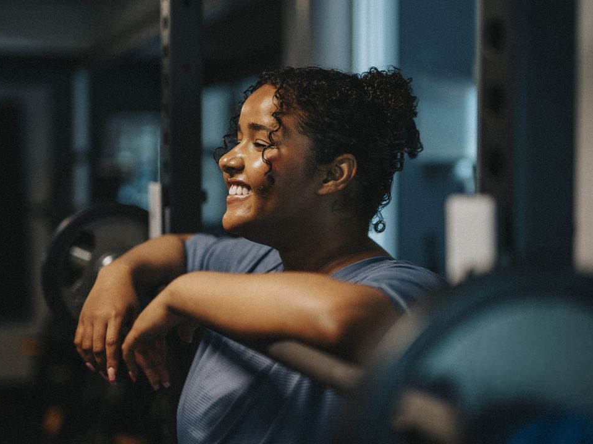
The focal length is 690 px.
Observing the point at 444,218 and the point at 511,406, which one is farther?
the point at 444,218

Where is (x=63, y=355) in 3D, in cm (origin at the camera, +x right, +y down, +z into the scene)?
(-143, 82, 425)

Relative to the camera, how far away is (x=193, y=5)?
130 centimetres

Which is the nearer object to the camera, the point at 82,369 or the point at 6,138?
the point at 82,369

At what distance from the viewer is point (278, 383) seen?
95 cm

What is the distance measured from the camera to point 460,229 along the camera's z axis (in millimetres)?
588

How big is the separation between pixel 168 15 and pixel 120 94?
4195 mm

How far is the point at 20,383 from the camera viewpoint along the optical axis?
497cm

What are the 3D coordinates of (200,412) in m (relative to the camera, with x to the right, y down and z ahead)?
(-0.14, 0.29, 1.03)

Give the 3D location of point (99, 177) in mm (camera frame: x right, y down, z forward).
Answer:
(-1278, -286, 4481)

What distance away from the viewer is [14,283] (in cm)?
502

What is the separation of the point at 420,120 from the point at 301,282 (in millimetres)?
1816

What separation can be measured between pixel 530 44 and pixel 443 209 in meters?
2.03

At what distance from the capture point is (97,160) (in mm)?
5137

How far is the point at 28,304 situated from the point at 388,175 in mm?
4561

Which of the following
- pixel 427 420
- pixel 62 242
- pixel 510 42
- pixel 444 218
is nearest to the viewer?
pixel 427 420

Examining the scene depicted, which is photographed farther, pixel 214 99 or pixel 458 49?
pixel 214 99

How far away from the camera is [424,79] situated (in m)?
2.43

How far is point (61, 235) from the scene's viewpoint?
1370mm

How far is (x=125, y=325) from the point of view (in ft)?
3.54

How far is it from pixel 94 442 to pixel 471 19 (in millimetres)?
2745

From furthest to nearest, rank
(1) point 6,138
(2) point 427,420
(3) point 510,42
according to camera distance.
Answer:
(1) point 6,138 → (3) point 510,42 → (2) point 427,420

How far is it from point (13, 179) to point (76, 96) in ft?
2.54
